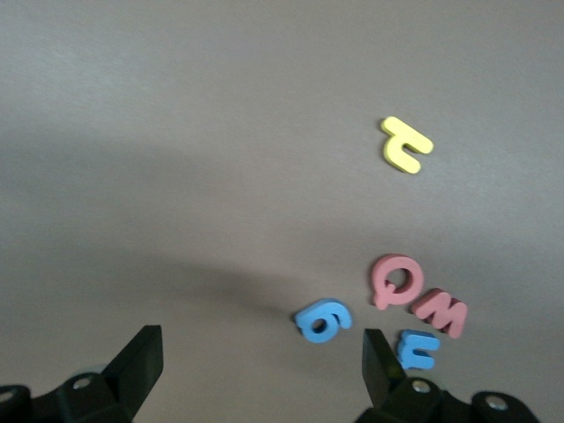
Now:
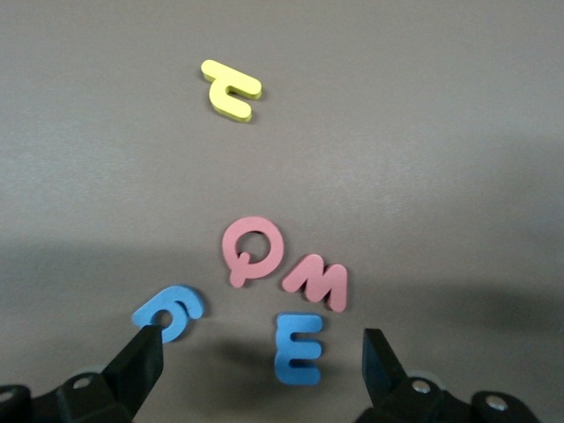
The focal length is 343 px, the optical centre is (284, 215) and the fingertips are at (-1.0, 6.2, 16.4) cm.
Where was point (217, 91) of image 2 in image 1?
[394, 146]
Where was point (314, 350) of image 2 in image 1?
[429, 363]
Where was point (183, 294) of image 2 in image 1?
[338, 309]
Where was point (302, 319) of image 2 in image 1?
[425, 339]
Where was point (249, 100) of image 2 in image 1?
[418, 154]
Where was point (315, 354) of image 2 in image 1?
[429, 366]
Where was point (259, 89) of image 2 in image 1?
[430, 149]
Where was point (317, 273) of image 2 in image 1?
[444, 307]
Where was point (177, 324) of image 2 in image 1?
[330, 331]
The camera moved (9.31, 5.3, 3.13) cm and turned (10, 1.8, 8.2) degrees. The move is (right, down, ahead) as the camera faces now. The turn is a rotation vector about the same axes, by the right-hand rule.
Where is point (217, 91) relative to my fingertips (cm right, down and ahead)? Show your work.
Match in image 1: (394, 146)
Lens distortion: small
Without the rotation = (394, 146) rotated by (-10, -1.8, -8.2) degrees = (374, 193)
Parallax in x = 374 - 217 = 157 px
Pixels from centre = 374 - 284 = 90 px
Depth = (focal length * move right - pixels from centre * move ahead) / parallax = (343 * 9.31 - 90 * 3.13) / 157 = (3193.33 - 281.7) / 157 = 2911.63 / 157 = 18.5 cm
Right of the camera = (x - centre x) * depth / focal length = (217 - 284) * 18.5 / 343 = -3.6 cm
Down from the camera = (y - centre y) * depth / focal length = (91 - 215) * 18.5 / 343 = -6.7 cm
From the fingertips = (right, down, depth) - fingertips = (-3.6, -6.7, 18.5) - (-1.0, 6.2, 16.4) = (-2.6, -12.9, 2.1) cm
Between the fingers? no
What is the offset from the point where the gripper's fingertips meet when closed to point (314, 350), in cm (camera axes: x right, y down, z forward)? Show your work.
Match in image 1: (429, 363)
Lens distortion: small
Without the rotation = (429, 363) rotated by (-10, -1.8, -8.2) degrees = (455, 413)
Parallax in x = 455 - 314 = 141 px
Pixels from centre = 455 - 284 = 171 px
Depth = (focal length * move right - pixels from centre * move ahead) / parallax = (343 * 9.31 - 171 * 3.13) / 141 = (3193.33 - 535.23) / 141 = 2658.1 / 141 = 18.9 cm
Right of the camera = (x - centre x) * depth / focal length = (314 - 284) * 18.9 / 343 = 1.7 cm
Down from the camera = (y - centre y) * depth / focal length = (350 - 215) * 18.9 / 343 = 7.4 cm
From the fingertips = (right, down, depth) - fingertips = (1.7, 7.4, 18.9) - (-1.0, 6.2, 16.4) = (2.7, 1.2, 2.5) cm
Between the fingers? no
